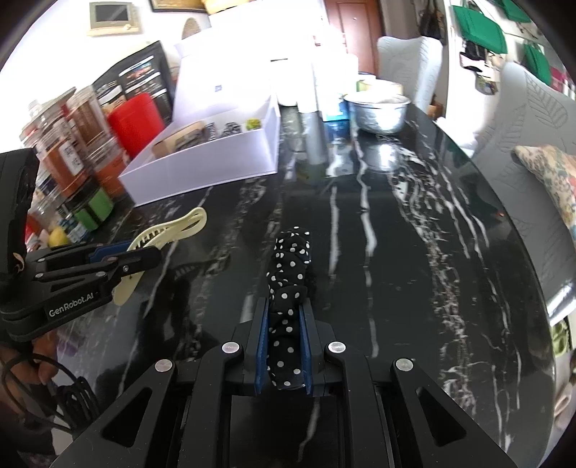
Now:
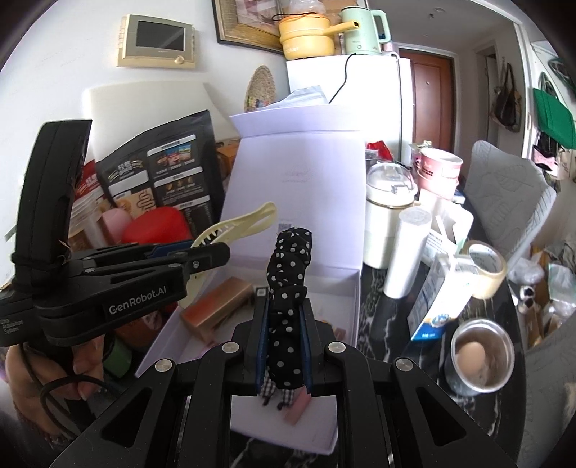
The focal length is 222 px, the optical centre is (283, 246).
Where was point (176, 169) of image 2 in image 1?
[141, 78]
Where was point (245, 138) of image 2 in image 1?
[185, 57]
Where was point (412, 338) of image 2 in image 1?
[324, 121]
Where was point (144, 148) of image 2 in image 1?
[116, 73]
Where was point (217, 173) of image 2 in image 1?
[169, 74]
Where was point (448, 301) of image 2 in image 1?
[330, 78]
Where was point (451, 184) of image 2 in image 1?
[339, 49]
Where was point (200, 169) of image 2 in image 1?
[158, 73]
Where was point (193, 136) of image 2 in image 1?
[151, 56]
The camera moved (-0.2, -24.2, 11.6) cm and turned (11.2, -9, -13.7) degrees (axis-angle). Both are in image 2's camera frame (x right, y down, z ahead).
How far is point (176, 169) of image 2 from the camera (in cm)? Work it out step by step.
In image 1: (141, 78)
Lens distortion: too large to triangulate
Depth by eye ≈ 31.0 cm
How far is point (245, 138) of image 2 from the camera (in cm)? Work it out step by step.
In image 1: (185, 57)
Lens distortion: too large to triangulate
Depth by eye ≈ 37.7 cm
